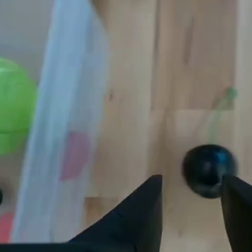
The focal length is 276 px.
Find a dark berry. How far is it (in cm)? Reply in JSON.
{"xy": [207, 170], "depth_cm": 12.3}
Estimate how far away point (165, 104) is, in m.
0.147
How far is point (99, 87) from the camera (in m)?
0.154
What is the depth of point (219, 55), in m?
0.142
